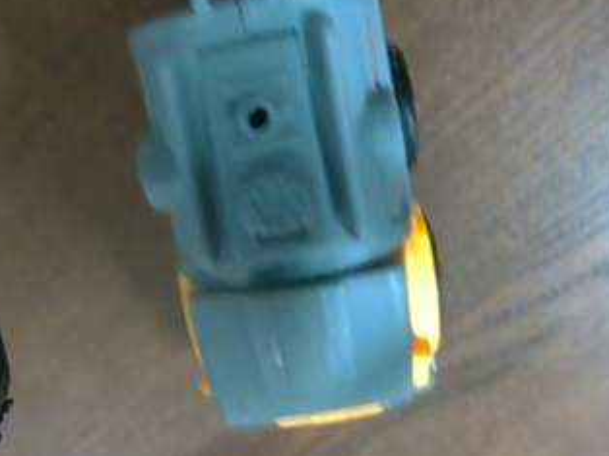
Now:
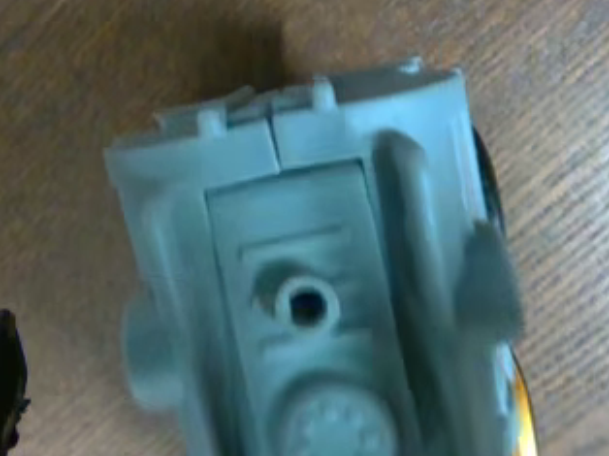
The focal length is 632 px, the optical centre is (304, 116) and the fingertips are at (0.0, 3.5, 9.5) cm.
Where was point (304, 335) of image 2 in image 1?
[256, 138]
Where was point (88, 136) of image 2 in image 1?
[110, 62]
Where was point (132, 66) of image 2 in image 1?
[146, 8]
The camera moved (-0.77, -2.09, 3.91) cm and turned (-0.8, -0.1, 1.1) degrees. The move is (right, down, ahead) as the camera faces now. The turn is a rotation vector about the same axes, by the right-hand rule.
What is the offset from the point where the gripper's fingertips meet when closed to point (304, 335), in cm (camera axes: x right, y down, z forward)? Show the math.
Same point in image 1: (256, 138)
Lens distortion: small
Without the rotation = (256, 138) rotated by (0.8, 0.1, -1.1) degrees = (257, 130)
Parallax in y = 130 - 335 = -205 px
Pixels from centre = 130 - 116 = 14 px
Depth = (focal length × move down - pixels from centre × move ahead) / parallax = (632 × (-2.09) - 14 × 3.91) / (-205) = (-1320.88 - 54.74) / (-205) = -1375.62 / (-205) = 6.7 cm
Right of the camera = (x - centre x) × depth / focal length = (304 - 304) × 6.7 / 632 = 0.0 cm
Down from the camera = (y - centre y) × depth / focal length = (335 - 116) × 6.7 / 632 = 2.3 cm
From the fingertips = (right, down, depth) - fingertips = (0.0, 2.3, 6.7) - (0.0, 3.5, 9.5) = (0.0, -1.2, -2.8) cm
If I closed now, would that point be between the fingertips? no
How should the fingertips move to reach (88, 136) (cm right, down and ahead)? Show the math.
Same point in image 1: (110, 62)
Lens distortion: small
Without the rotation = (110, 62) rotated by (0.8, 0.1, -1.1) degrees = (110, 57)
Parallax in y = 57 - 136 = -79 px
Pixels from centre = 57 - 116 = -59 px
Depth = (focal length × move down - pixels from centre × move ahead) / parallax = (632 × (-2.09) - (-59) × 3.91) / (-79) = (-1320.88 - (-230.69)) / (-79) = -1090.19 / (-79) = 13.8 cm
Right of the camera = (x - centre x) × depth / focal length = (88 - 304) × 13.8 / 632 = -4.7 cm
Down from the camera = (y - centre y) × depth / focal length = (136 - 116) × 13.8 / 632 = 0.4 cm
From the fingertips = (right, down, depth) - fingertips = (-4.7, 0.4, 13.8) - (0.0, 3.5, 9.5) = (-4.7, -3.1, 4.3) cm
If I closed now, would that point be between the fingertips? no
